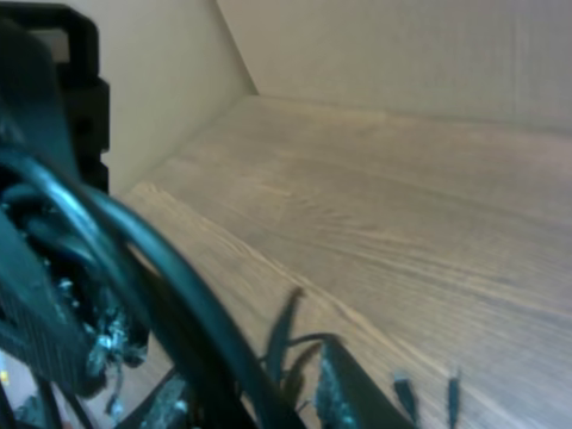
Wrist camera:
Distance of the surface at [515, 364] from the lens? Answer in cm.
Maybe 35.9 cm.
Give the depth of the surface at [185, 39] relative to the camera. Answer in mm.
Its depth is about 950 mm.
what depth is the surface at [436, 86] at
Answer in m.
Depth: 0.636 m.
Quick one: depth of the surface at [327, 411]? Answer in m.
The depth is 0.063 m.
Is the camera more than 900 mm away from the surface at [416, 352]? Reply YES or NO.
NO
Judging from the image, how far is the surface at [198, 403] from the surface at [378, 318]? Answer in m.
Estimated: 0.412 m.
